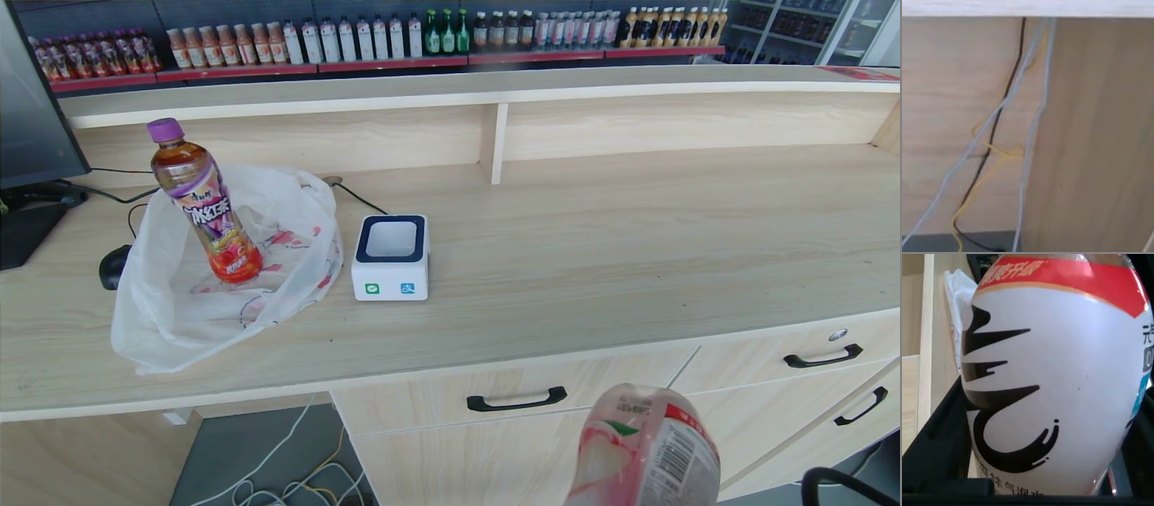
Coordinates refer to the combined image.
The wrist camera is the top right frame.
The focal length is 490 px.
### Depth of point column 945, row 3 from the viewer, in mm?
267

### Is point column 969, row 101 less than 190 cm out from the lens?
Yes

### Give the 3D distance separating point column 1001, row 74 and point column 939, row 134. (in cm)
18.6

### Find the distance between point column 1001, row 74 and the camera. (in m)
0.883

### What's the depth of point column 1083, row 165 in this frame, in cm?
68.6

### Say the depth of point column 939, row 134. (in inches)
37.9

